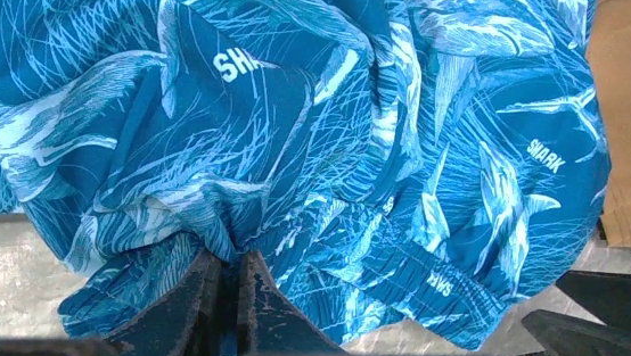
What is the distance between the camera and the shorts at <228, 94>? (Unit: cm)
Maybe 16.3 cm.
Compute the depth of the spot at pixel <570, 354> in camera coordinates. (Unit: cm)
Somewhere near 26.7 cm.
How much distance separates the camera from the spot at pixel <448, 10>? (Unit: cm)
It's 25.1 cm away.
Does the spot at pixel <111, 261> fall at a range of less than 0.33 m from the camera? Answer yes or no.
yes
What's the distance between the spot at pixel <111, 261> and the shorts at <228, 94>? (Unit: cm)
~7.1 cm
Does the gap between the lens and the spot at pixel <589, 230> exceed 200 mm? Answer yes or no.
yes
